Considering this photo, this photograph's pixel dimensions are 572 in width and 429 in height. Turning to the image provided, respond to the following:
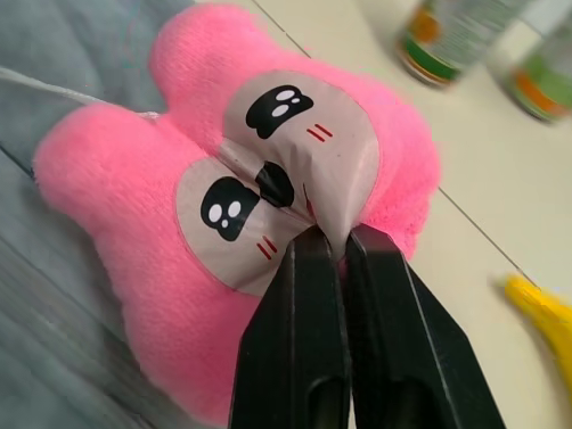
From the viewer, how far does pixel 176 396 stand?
0.104 meters

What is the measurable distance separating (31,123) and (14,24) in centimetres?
4.5

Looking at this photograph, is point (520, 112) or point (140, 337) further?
point (520, 112)

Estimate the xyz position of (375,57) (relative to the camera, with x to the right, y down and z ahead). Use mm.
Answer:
(70, -124, 350)

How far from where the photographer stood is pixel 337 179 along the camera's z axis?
0.303ft

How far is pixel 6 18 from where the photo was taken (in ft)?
0.578

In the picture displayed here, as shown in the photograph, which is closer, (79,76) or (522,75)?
(79,76)

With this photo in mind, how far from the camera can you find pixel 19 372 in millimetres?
137

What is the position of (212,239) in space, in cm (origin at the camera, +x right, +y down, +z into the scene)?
(-1.8, 0.6, 10.8)

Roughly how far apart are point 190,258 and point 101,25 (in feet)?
0.500

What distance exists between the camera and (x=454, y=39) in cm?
31.2

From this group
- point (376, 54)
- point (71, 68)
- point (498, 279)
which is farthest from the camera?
point (376, 54)

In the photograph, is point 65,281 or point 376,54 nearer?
point 65,281

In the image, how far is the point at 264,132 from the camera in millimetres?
112

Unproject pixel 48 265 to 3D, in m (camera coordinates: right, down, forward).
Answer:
(-0.080, 0.017, 0.151)

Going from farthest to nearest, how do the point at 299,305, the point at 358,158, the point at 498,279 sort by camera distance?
1. the point at 498,279
2. the point at 358,158
3. the point at 299,305

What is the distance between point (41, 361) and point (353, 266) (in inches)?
4.49

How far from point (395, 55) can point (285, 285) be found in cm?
33.6

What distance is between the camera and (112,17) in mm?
208

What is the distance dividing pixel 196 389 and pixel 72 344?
0.220 feet

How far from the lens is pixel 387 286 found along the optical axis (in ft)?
0.235

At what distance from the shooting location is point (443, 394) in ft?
0.192

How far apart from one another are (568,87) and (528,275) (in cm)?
18.4
